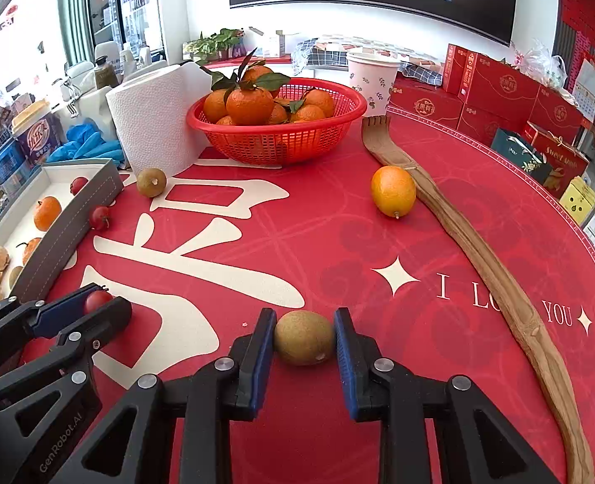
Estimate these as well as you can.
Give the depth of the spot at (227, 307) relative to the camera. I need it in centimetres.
Estimated at 13.4 centimetres.
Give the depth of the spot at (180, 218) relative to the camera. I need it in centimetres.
Estimated at 18.3 centimetres.
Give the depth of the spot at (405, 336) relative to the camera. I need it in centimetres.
Estimated at 12.0 centimetres.
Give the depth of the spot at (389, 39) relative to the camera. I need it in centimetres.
Estimated at 119.3 centimetres.
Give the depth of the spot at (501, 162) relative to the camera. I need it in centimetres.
Estimated at 25.2 centimetres.
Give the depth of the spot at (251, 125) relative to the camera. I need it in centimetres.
Estimated at 20.1 centimetres.
